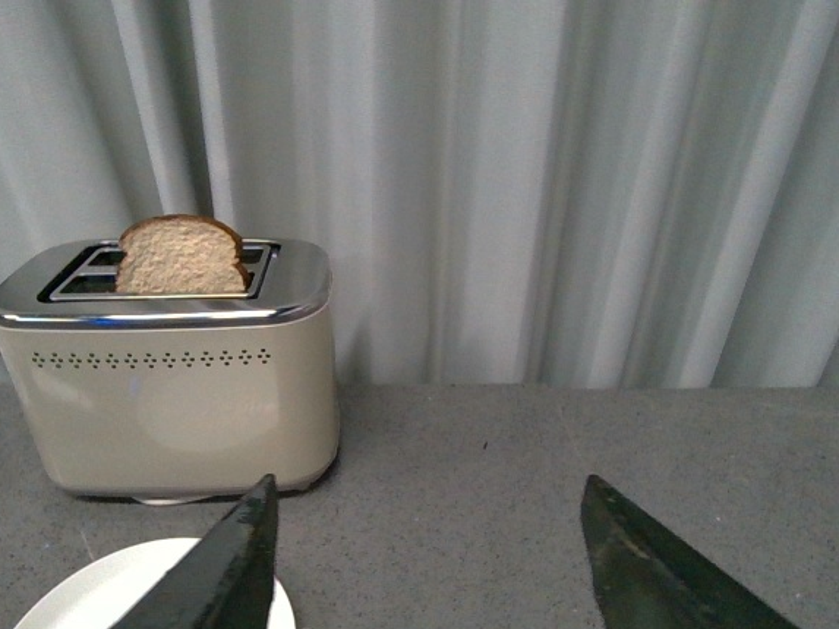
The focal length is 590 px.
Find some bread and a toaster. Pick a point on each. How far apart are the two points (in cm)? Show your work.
Bread: pixel (183, 257), depth ≈ 43.9 cm
Toaster: pixel (167, 367), depth ≈ 41.7 cm
Gap in the image plane ≈ 8.3 cm
Depth gap = 43.9 - 41.7 = 2.2 cm
Total distance = √(gap in the image plane² + depth gap²) = √(8.3² + 2.2²) = 8.6 cm
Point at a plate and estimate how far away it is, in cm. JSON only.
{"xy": [87, 604], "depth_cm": 40.7}
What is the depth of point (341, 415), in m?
0.61
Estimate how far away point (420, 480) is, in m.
0.52
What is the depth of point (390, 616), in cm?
40.3
